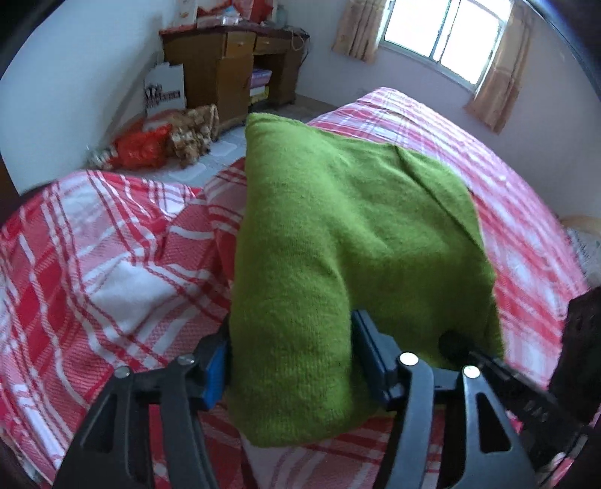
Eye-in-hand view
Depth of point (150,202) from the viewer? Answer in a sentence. Relative to the camera, point (150,202) sits at a depth of 241 millimetres.
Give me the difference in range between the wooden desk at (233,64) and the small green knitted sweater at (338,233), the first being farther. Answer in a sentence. The range offset of the wooden desk at (233,64) beyond the small green knitted sweater at (338,233) is 883 millimetres.
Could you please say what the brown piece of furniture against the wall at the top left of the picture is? A wooden desk with drawers.
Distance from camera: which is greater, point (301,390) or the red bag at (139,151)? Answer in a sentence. Ranking point (301,390) and the red bag at (139,151) by depth, the farther comes out as the red bag at (139,151).
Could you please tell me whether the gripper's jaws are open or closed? They are open.
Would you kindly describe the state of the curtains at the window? The curtains are drawn apart, leaving the middle of the window uncovered.
